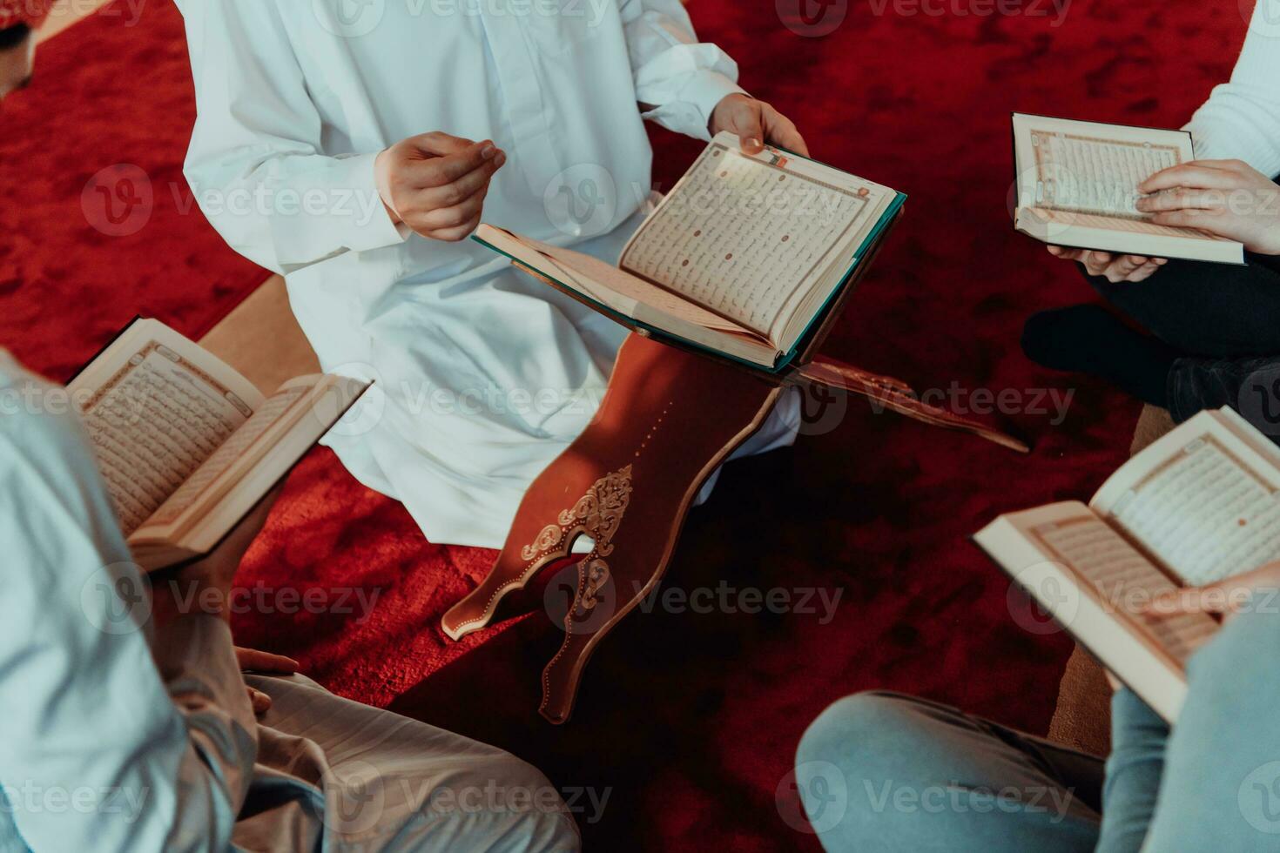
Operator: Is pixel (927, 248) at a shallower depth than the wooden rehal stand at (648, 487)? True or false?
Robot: false
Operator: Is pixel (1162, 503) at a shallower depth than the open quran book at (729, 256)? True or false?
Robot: true
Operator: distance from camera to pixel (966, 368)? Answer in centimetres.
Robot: about 131.1 centimetres
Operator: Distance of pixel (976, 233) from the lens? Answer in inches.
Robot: about 56.8 inches
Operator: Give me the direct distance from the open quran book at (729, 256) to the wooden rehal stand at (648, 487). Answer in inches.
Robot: about 7.9 inches
